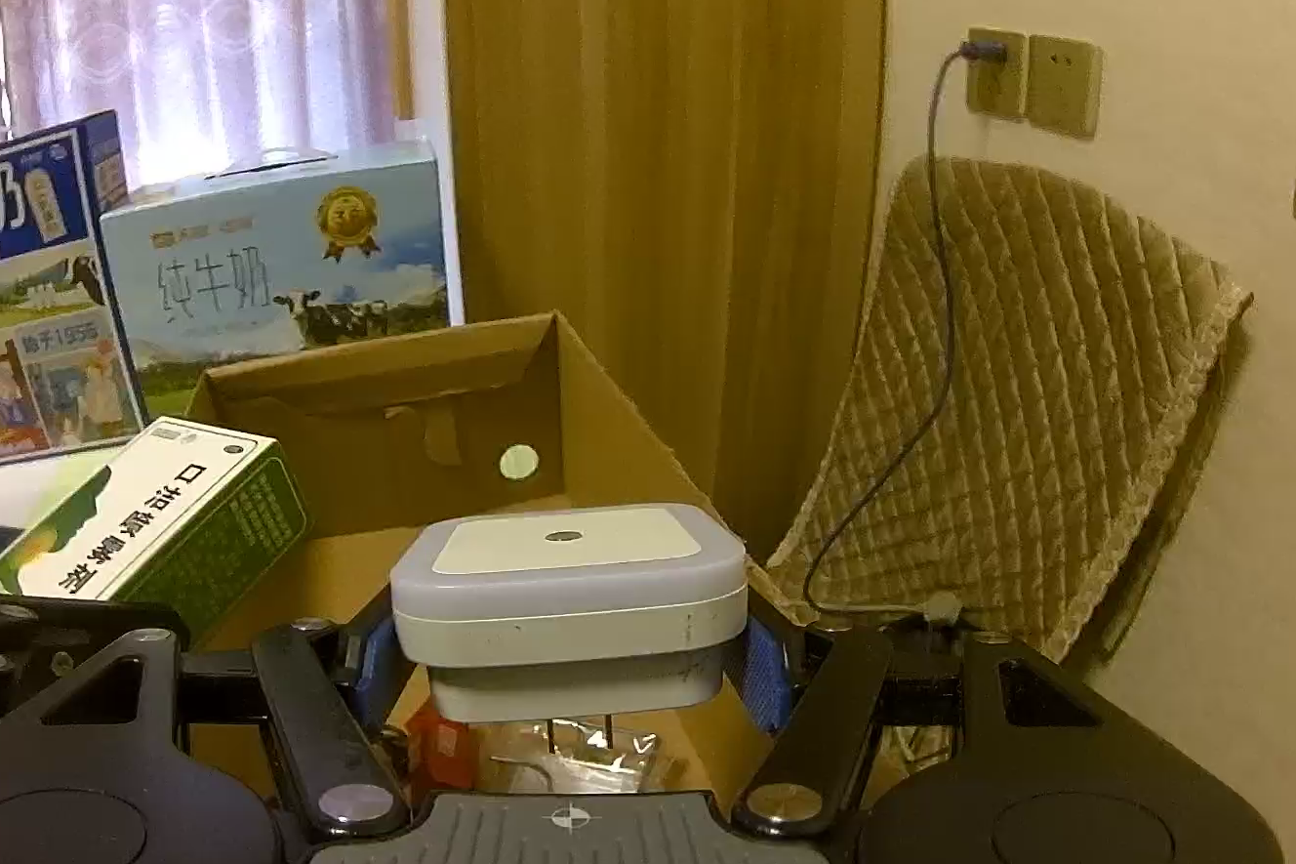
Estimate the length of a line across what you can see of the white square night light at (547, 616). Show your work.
True span ~ 5.0 cm
Edges: (397, 628), (747, 601)
Apparent span = sqrt((747 - 397)**2 + (628 - 601)**2) = 351 px
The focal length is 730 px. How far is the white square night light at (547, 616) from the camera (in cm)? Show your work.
Distance from the camera = focal length * true span / apparent span = 730 * 5.0 / 351 = 10.4 cm
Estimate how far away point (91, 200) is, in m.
0.454
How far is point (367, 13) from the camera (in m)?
1.202
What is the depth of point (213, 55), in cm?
117.7
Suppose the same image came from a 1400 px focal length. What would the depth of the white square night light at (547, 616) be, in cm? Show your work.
Distance from the camera = focal length * true span / apparent span = 1400 * 5.0 / 351 = 19.9 cm
